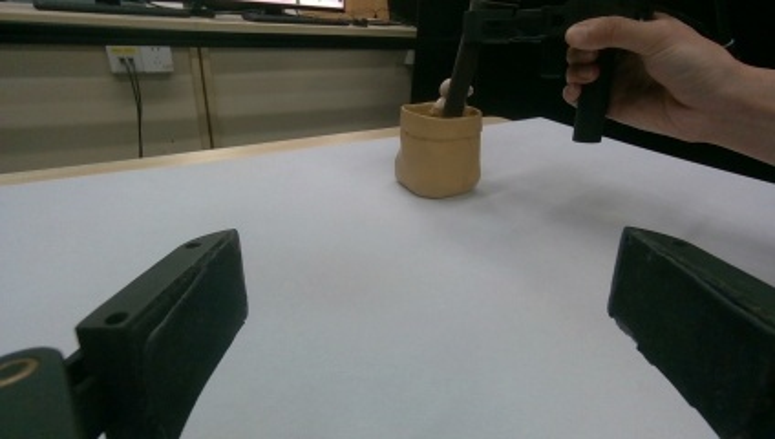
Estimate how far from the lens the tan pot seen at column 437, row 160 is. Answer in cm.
Approx. 35.7 cm.
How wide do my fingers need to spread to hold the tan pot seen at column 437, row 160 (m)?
Approx. 0.075 m.
